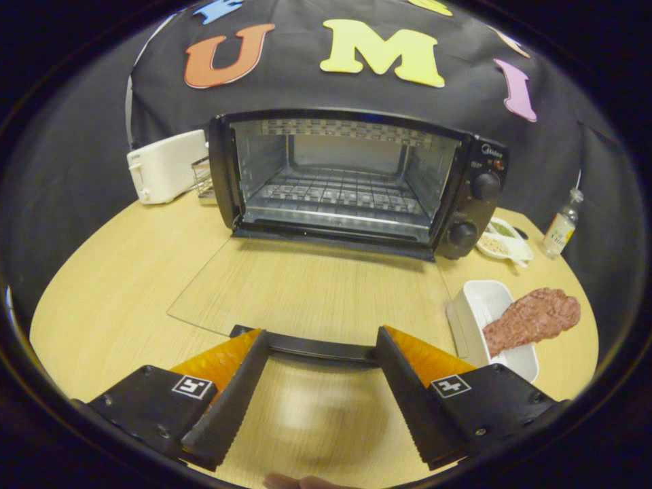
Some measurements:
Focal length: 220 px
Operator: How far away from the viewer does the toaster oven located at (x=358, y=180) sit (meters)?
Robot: 0.423 meters
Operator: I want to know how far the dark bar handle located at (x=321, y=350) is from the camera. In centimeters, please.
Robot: 13.5 centimeters
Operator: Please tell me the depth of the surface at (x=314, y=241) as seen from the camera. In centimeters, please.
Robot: 27.2 centimeters
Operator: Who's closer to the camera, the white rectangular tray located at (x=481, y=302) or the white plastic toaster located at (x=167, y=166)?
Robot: the white rectangular tray
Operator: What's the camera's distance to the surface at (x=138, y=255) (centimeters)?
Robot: 26.0 centimeters
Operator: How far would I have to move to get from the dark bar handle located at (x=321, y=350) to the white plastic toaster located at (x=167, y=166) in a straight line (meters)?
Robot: 0.504 meters
